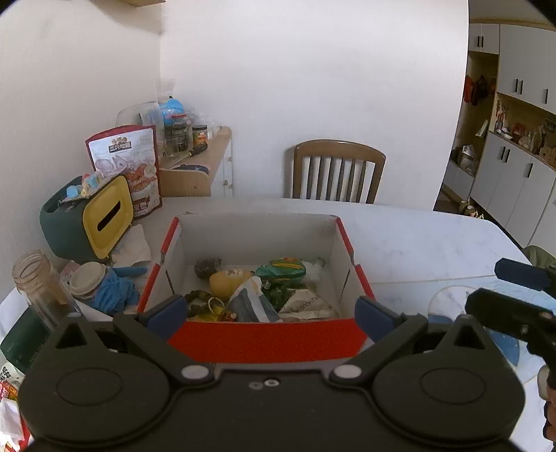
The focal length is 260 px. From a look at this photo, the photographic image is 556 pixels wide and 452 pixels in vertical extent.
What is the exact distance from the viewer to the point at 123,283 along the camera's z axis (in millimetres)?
386

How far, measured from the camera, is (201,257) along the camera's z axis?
0.47m

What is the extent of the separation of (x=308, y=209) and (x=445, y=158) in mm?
1215

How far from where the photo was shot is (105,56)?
534 mm

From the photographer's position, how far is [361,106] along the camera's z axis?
1132 millimetres

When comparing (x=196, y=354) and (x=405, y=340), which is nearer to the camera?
(x=405, y=340)

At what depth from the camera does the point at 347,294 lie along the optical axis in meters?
0.38

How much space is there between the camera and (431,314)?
1.305 feet

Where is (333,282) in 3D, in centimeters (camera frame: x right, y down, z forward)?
(10.8, 8.0, 45.1)

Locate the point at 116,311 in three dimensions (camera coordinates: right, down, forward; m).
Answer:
(-0.263, 0.124, 0.367)

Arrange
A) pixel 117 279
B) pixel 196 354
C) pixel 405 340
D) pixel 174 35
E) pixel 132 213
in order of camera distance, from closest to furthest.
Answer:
1. pixel 405 340
2. pixel 196 354
3. pixel 117 279
4. pixel 132 213
5. pixel 174 35

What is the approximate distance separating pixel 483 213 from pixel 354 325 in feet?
9.46

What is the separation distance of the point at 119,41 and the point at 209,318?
928mm

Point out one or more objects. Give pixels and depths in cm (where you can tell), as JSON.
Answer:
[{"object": "table", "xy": [417, 240], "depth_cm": 58.4}, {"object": "blue glove", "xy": [116, 290], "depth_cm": 37.4}, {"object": "green packet", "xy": [281, 268], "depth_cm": 39.5}, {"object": "grey pouch", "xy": [248, 304], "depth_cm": 35.2}, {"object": "snack bag", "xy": [127, 163]}, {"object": "red cardboard box", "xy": [264, 339], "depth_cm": 28.0}]

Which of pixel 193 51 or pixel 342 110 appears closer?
pixel 193 51

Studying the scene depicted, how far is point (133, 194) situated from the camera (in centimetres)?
56.3

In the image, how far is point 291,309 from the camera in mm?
358

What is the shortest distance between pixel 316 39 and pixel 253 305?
118.7cm
